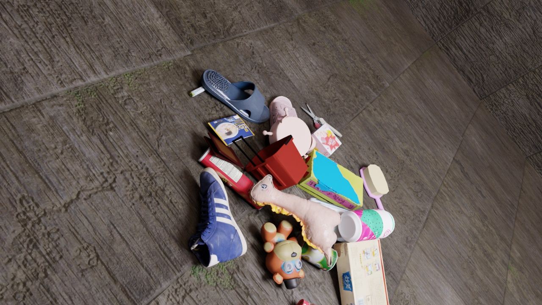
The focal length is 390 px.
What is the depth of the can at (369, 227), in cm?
113.7
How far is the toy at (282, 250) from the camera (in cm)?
101.8
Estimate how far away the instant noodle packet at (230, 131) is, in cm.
114.8
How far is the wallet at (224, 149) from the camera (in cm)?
106.3
